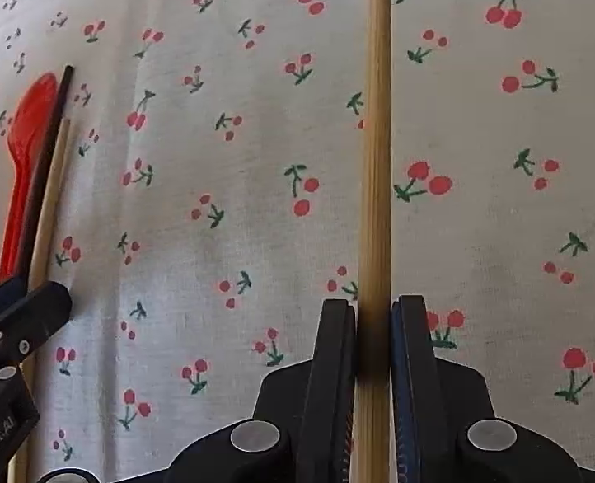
Question: please estimate depth for the surface at (168, 257)
Measure in inches.
Answer: 8.7 in

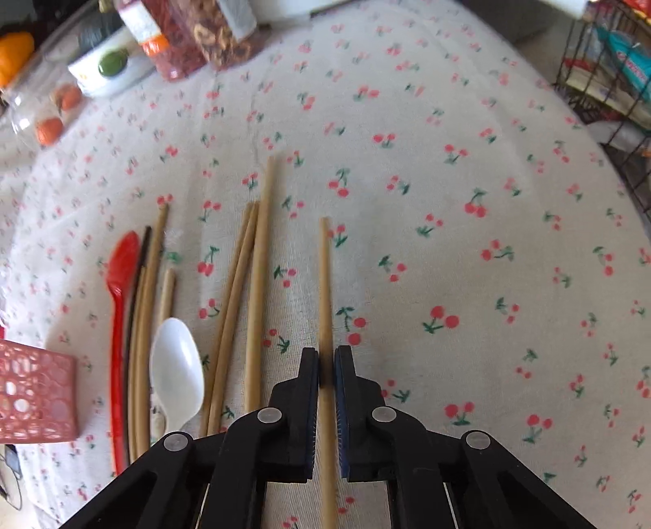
Question: please estimate depth for the surface at (292, 77)
Measure in inches.
Answer: 7.8 in

